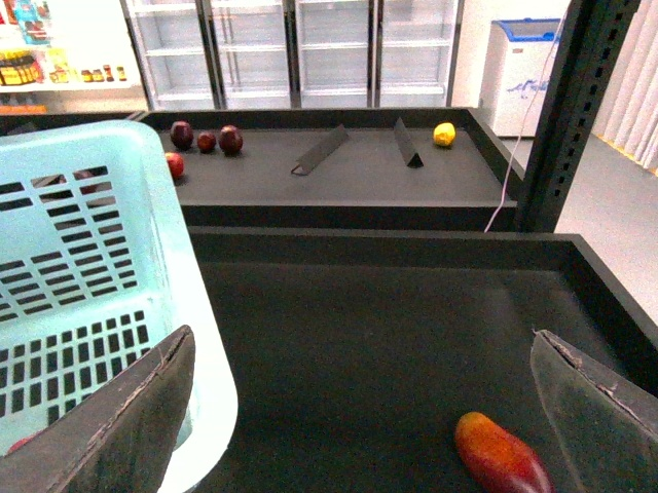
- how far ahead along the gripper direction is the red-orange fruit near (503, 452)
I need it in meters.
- 0.193 meters
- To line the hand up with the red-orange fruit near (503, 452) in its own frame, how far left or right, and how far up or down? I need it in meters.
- right by 0.177 meters, down by 0.334 meters
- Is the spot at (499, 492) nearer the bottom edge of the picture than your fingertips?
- yes
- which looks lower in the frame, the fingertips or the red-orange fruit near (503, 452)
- the red-orange fruit near (503, 452)
